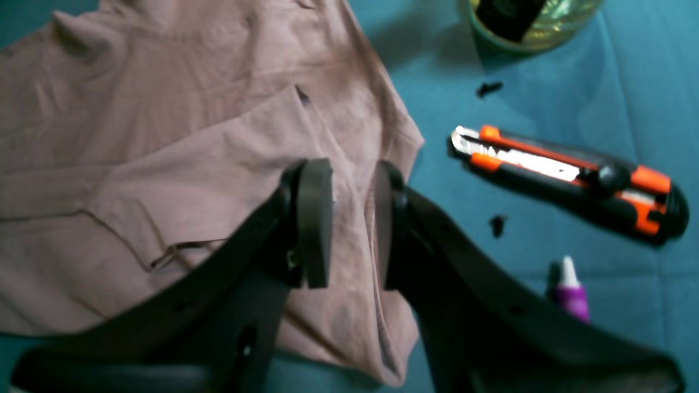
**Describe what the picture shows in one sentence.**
A black two-fingered gripper is over a crumpled brownish-pink cloth on a teal surface, with an orange-and-black utility knife, a small purple and white item and part of a clear container nearby.

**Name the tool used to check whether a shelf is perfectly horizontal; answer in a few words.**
a spirit level

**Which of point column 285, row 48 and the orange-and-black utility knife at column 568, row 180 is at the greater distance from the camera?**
Point column 285, row 48.

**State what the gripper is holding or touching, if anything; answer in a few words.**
possibly the brownish-pink cloth

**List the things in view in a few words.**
cloth, utility knife, purple and white item, clear container, small dark bits, gripper

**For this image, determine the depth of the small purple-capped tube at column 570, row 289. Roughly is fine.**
193 millimetres.

